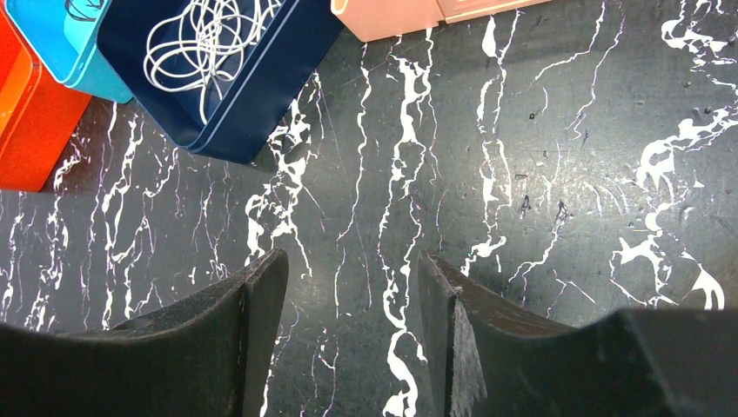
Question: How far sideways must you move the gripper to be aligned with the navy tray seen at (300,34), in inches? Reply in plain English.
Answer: Centering the tool tip on the navy tray calls for a sideways translation of 1.6 inches left.

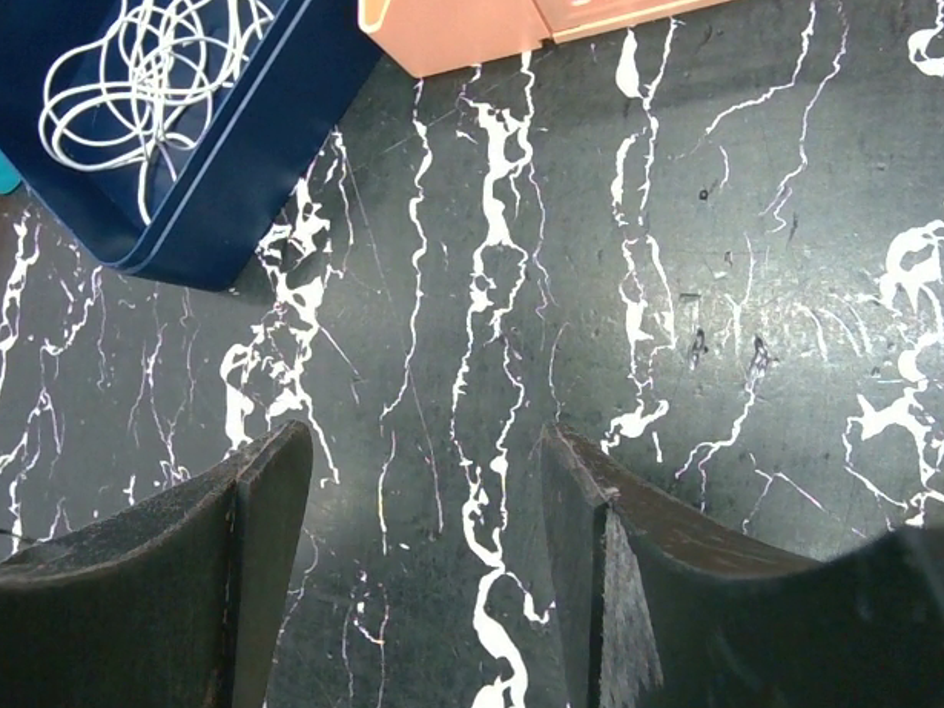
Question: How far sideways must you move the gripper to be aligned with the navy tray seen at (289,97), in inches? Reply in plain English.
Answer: Centering the tool tip on the navy tray calls for a sideways translation of 2.4 inches left.

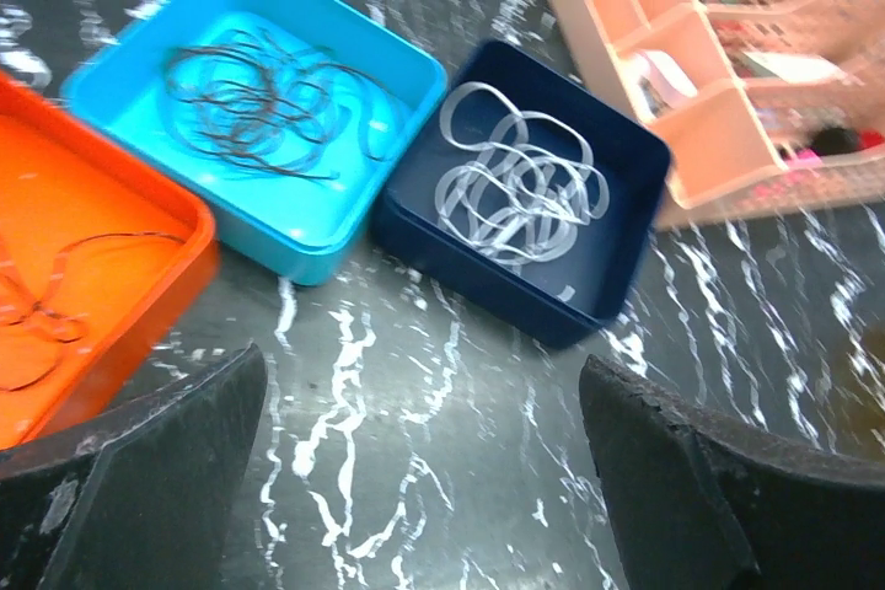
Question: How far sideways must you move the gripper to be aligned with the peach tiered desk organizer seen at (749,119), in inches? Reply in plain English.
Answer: Centering the tool tip on the peach tiered desk organizer calls for a sideways translation of 10.3 inches right.

